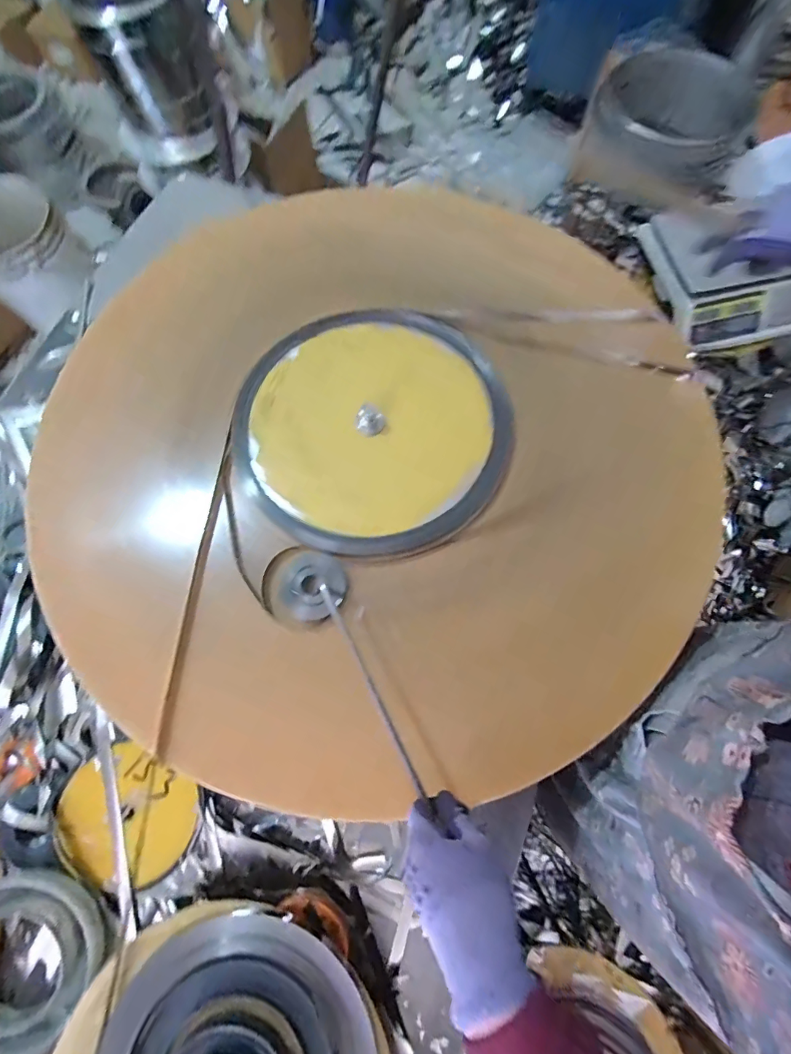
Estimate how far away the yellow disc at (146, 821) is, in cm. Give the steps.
Endpoints: (166, 769), (90, 885)
Physical size: about 14.5 cm
Size in pixels = sqrt((166 - 90)^2 + (885 - 769)^2) = 139 px
Focal length: about 430 px
Distance from the camera = focal length * physical size / size in pixels = 430 * 14.5 / 139 = 44.9 cm
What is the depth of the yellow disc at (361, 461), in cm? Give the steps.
Endpoints: (247, 430), (494, 430)
Physical size: about 30.2 cm
Size in pixels = 494 - 247 = 247 px
Distance from the camera = focal length * physical size / size in pixels = 430 * 30.2 / 247 = 52.6 cm
